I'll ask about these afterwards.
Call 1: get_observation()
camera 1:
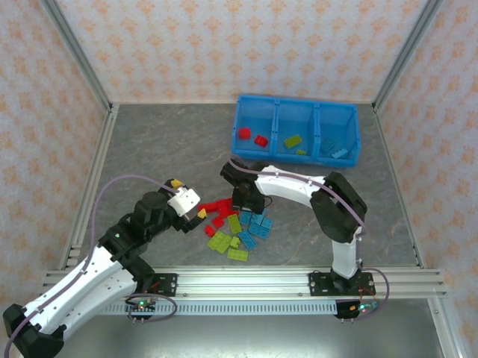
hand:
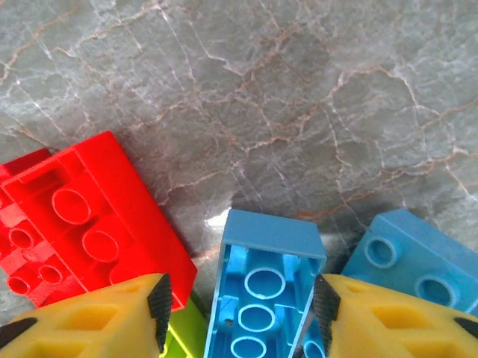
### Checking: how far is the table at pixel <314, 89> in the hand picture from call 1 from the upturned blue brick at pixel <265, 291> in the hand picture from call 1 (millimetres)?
65

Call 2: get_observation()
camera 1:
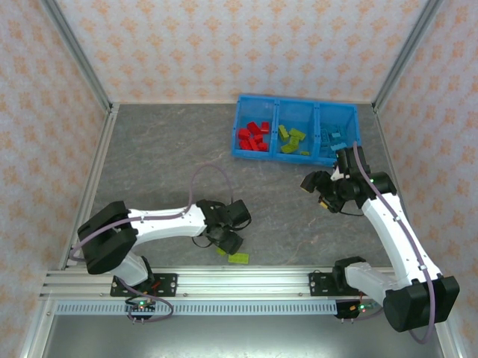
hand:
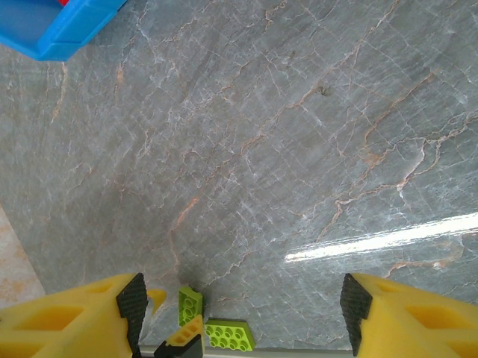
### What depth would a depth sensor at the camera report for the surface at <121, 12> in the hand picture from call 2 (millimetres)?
307

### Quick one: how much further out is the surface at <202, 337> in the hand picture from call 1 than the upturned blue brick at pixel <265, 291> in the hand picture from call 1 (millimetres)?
37

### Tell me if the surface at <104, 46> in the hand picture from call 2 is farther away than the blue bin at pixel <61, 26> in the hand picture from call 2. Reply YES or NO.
YES

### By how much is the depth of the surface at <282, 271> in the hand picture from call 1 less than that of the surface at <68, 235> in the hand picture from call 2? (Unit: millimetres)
427

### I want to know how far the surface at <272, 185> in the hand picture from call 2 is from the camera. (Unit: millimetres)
271

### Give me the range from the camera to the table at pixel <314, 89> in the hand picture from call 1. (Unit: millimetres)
91

